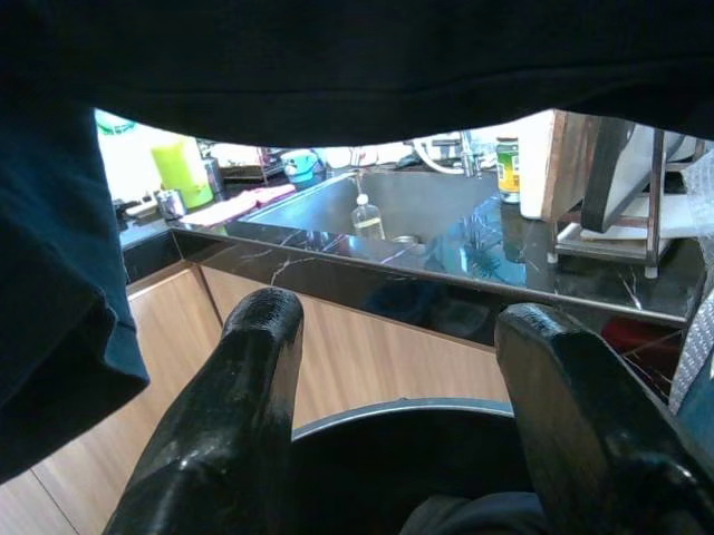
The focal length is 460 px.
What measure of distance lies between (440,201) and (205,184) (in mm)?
755

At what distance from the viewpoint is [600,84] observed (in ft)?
0.402

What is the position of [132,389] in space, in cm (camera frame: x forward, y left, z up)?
(19.7, 10.0, -5.4)

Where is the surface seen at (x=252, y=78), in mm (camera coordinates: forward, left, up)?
(139, 34, 58)

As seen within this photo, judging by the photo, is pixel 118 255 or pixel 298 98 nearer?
pixel 298 98

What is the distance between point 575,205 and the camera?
1.633ft

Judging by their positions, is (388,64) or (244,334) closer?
(244,334)

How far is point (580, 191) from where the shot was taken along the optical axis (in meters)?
0.489

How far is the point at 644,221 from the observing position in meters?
0.478

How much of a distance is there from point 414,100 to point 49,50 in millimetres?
120

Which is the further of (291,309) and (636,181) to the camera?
(636,181)

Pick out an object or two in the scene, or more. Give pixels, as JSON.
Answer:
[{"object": "dark kitchen bench", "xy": [445, 262]}]

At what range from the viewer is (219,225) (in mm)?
1088

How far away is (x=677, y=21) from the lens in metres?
0.104

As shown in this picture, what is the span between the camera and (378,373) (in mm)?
849

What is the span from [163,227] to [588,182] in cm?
108.4

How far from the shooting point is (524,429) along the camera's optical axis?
0.299ft

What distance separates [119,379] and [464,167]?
35.91 inches
